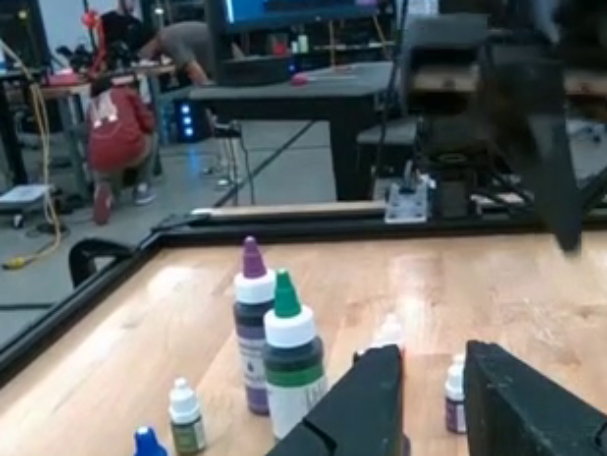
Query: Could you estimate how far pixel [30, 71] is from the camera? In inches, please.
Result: 150
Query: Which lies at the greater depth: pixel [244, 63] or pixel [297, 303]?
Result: pixel [244, 63]
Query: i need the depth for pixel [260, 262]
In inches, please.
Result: 16
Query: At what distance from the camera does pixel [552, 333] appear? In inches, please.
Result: 19
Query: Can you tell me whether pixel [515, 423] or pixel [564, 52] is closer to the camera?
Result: pixel [515, 423]
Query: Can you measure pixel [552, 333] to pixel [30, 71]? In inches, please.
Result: 152
